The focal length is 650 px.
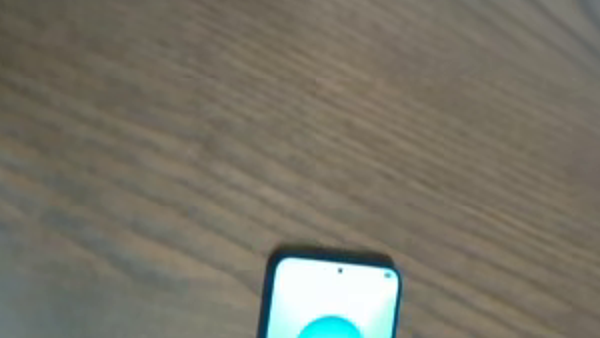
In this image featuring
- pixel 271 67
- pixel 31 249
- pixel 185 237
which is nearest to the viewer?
pixel 31 249

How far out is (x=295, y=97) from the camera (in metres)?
0.331

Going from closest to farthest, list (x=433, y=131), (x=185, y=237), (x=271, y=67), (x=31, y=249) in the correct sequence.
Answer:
(x=31, y=249) → (x=185, y=237) → (x=271, y=67) → (x=433, y=131)

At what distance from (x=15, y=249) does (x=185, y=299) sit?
82mm

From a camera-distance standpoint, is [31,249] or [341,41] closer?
[31,249]

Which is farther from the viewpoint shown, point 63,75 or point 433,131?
point 433,131

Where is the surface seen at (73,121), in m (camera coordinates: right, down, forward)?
(-0.100, -0.021, 0.276)

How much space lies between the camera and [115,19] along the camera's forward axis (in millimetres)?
286

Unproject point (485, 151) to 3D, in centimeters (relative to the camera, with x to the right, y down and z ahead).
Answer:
(10.3, -1.0, 39.1)

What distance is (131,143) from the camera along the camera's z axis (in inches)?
11.37

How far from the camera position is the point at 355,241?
34.7 centimetres

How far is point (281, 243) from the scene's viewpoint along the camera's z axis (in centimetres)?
32.6

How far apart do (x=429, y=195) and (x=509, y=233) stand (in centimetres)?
6.2

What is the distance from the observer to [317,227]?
1.102 ft

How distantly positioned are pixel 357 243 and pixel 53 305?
0.158m

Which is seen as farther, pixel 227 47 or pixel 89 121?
pixel 227 47

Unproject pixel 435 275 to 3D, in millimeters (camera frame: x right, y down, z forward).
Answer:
(72, 58, 372)

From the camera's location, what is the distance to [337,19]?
34.3 cm

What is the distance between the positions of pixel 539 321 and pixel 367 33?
0.201 metres

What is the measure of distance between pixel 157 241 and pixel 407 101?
0.516 ft

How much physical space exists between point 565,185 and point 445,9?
0.133m

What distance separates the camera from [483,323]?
38.8 cm

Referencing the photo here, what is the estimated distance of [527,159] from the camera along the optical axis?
406mm
